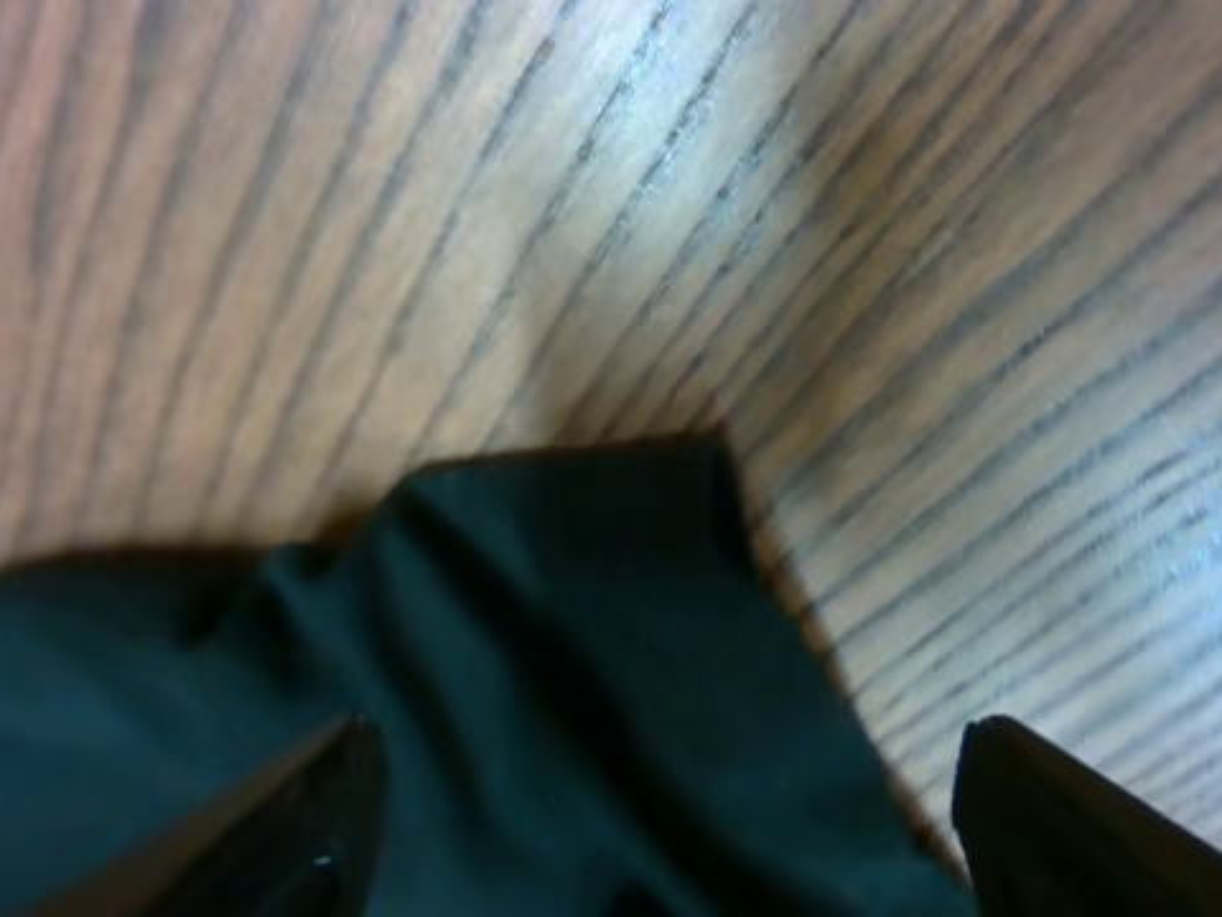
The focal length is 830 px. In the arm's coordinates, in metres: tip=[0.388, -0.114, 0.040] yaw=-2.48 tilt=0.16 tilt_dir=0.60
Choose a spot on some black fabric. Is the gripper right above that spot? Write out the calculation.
Black fabric: at (635, 765)
Spot straight below the gripper: (715, 557)
Gap right in the picture ≈ -0.013 m
Gap up in the picture ≈ -0.043 m
Picture right, in the arm's axes = (cos(yaw), sin(yaw)) = (cos(-2.48), sin(-2.48)) = (-0.789, -0.614)
Picture up, in the arm's axes = (-sin(yaw), cos(yaw)) = (0.614, -0.789)
Move = gap right · picture right + gap up · picture up = -0.013 · (-0.789, -0.614) + (-0.043) · (0.614, -0.789) = (-0.016, 0.042) m
Target = tip + move = (0.388, -0.114) + (-0.016, 0.042) = (0.372, -0.072) m
Length of the move = √((-0.016)² + 0.042²) = 0.045 m
Lined up (within 0.02 m)? 0.045 ≥ 0.02, so no
